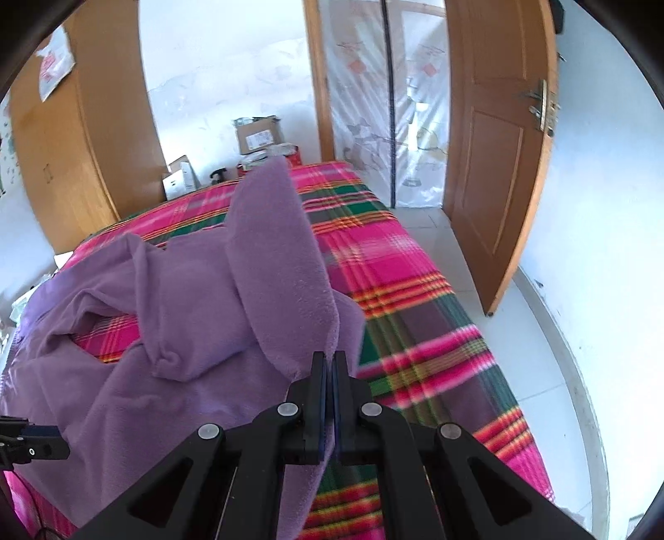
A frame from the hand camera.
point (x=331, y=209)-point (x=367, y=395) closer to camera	Point (x=367, y=395).
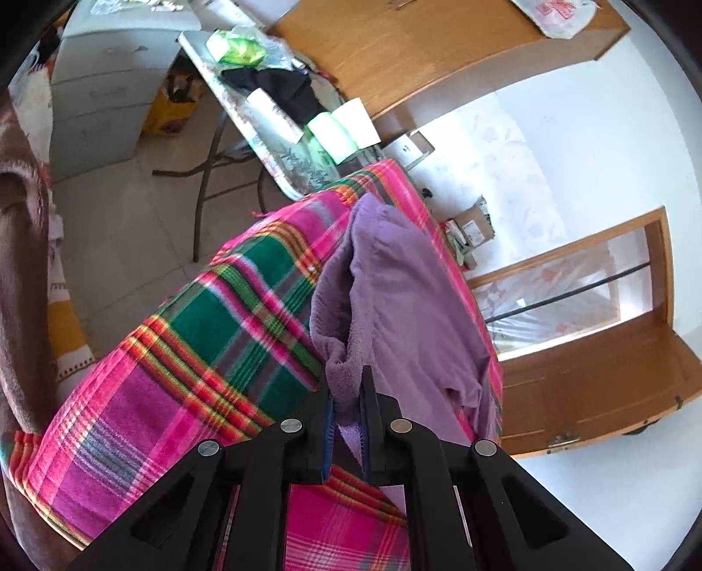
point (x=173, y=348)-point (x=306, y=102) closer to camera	Point (x=173, y=348).
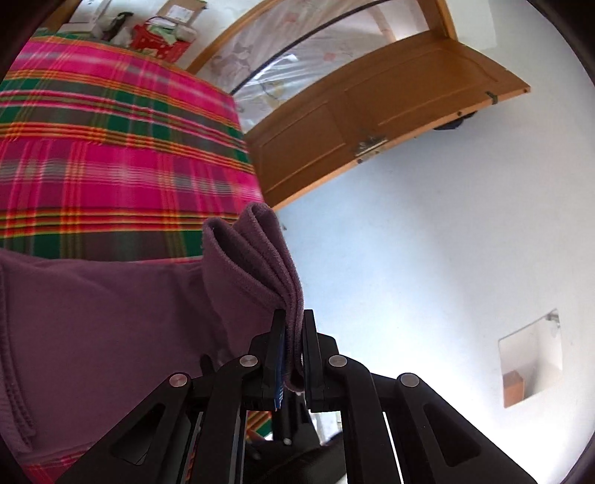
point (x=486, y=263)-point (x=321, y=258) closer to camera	Point (x=486, y=263).
